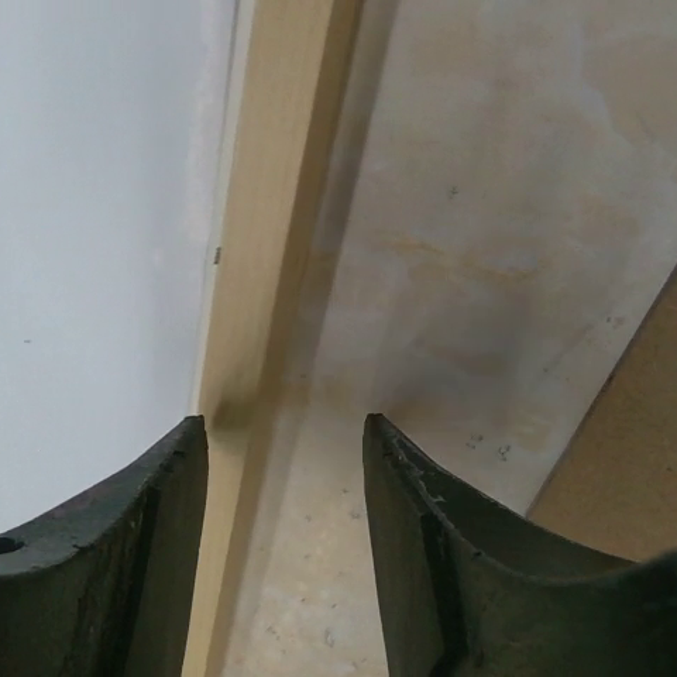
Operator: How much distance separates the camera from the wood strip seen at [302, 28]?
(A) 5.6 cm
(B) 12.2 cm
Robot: (B)
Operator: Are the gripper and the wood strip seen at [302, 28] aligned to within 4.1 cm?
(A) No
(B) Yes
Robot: (A)
